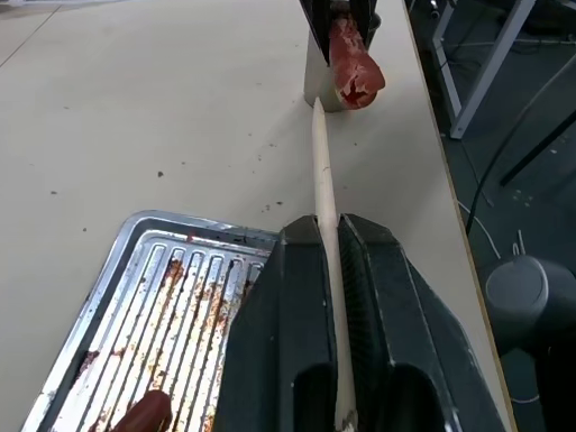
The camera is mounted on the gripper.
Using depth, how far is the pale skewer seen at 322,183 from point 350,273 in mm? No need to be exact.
Roughly 40 mm.

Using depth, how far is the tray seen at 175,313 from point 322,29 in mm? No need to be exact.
Roughly 160 mm.

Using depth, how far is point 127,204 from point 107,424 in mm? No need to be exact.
Roughly 141 mm.

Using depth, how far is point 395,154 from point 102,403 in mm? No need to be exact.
Roughly 266 mm.

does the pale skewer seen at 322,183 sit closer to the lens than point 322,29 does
Yes

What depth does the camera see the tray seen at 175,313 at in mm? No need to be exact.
The depth is 238 mm.

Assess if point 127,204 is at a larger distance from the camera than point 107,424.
Yes

